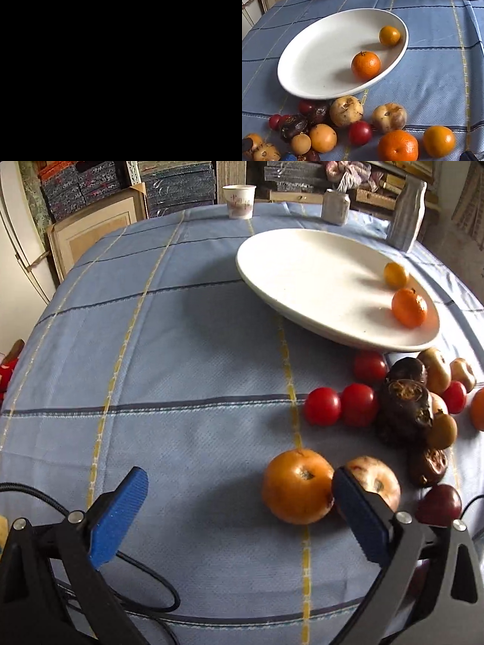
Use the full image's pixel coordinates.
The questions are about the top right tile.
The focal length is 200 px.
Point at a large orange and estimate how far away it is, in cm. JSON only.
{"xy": [398, 150], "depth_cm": 20.8}
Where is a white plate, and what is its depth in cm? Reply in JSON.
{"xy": [319, 58], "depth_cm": 38.5}
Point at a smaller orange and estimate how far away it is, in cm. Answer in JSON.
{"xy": [439, 141], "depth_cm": 21.0}
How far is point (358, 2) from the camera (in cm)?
53.3
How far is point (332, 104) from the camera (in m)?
0.270
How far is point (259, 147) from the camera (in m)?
0.254
